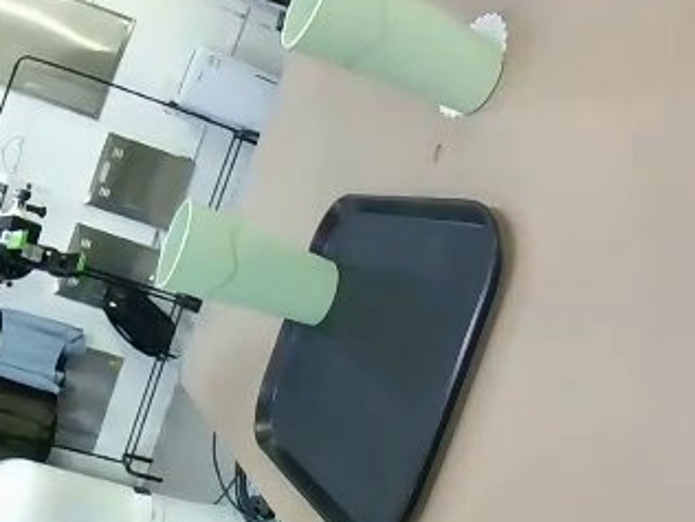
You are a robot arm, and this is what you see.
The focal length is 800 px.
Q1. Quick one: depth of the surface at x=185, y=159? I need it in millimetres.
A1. Roughly 4399 millimetres.

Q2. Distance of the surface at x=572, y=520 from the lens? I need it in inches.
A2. 15.3 inches or so.

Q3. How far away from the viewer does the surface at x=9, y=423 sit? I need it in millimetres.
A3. It's about 3810 millimetres away.

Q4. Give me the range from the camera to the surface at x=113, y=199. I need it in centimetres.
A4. It's 425.1 centimetres away.

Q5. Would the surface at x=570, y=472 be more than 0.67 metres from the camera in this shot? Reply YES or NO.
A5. NO

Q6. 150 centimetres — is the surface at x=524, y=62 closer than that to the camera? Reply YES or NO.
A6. YES

